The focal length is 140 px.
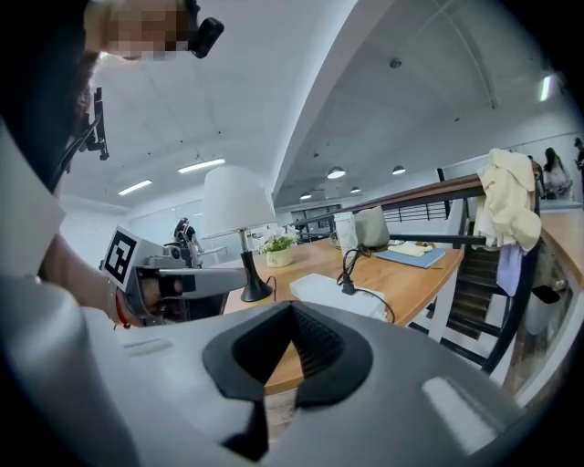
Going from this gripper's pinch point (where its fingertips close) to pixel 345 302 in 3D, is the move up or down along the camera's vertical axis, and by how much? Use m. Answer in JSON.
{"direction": "down", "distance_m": 0.073}

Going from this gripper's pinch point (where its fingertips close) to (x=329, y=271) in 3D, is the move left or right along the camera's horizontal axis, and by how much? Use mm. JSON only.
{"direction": "right", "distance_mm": 135}

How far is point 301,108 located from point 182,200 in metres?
4.370

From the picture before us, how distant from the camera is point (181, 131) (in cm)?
228.1

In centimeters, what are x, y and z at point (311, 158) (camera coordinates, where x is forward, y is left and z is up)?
(413.7, -61.0, 241.1)

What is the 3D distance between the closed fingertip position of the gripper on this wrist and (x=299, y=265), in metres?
0.493

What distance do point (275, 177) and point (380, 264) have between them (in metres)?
3.412

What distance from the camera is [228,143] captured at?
126.99 inches

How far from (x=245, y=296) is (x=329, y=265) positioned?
32.0 centimetres

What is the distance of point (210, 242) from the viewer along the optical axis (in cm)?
378.9

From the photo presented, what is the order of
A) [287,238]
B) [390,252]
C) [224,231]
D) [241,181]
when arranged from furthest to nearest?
[287,238]
[390,252]
[241,181]
[224,231]

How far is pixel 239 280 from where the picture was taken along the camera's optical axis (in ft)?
0.490

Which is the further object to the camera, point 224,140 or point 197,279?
point 224,140

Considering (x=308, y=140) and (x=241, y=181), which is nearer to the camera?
(x=241, y=181)

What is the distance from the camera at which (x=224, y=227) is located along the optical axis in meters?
0.268

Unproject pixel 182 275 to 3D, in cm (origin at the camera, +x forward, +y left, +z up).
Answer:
(11.8, 11.5, -4.4)

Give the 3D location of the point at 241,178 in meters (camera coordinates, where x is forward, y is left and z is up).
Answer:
(0.311, 0.125, 0.132)

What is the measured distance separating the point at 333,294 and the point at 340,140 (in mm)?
4377

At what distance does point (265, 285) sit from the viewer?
387mm

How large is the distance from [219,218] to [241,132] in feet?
12.689

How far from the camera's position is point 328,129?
9.823 feet

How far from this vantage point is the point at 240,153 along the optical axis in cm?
372.5

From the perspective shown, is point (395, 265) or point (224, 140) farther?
point (224, 140)

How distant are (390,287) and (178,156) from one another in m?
5.050

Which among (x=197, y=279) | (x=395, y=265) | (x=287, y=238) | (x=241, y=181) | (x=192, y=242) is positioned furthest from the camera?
(x=192, y=242)

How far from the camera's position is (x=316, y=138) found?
3261 mm

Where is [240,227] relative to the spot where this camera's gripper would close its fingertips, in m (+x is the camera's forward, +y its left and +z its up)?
(0.167, 0.101, 0.063)
